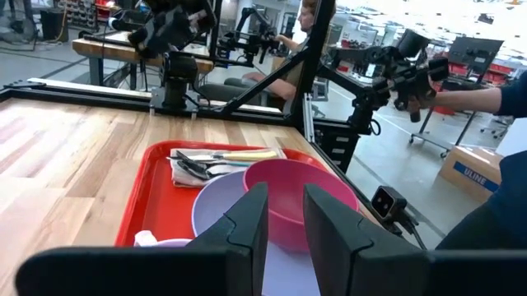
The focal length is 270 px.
To have my jaws aim straight at the plate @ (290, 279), which way in my camera view: up or down?
Answer:
To face the plate head-on, the arm should shift in its camera frame down.
12 centimeters forward along the gripper axis — would that still leave it short of the cloth @ (182, 178)? (Y/N)
Answer:
Y
Give me the side offset to the plate, measured from the fingertips. A rough figure will do.
Answer:
In the left-right direction, the plate is displaced from the claw by 2 centimeters right.
In 3D, how far are the fingertips from the pink cup @ (286, 173)? A rough figure will do.
Answer:
The distance from the fingertips to the pink cup @ (286, 173) is 30 centimeters.
